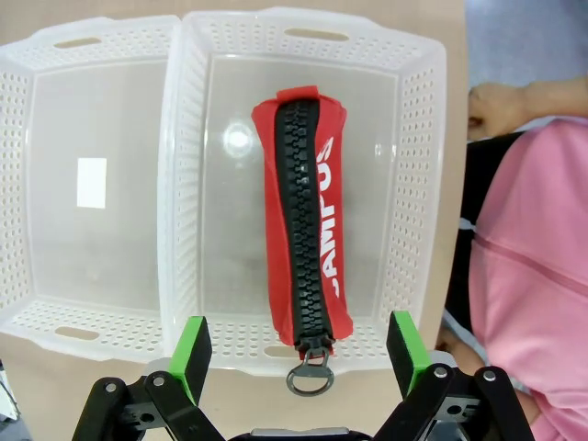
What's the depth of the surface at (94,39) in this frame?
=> Approx. 23.4 centimeters.
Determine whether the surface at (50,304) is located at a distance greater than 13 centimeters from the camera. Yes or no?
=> Yes.
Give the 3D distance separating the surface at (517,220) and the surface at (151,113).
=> Approx. 42.0 centimeters.
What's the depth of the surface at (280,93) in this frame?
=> Approx. 22.3 centimeters.
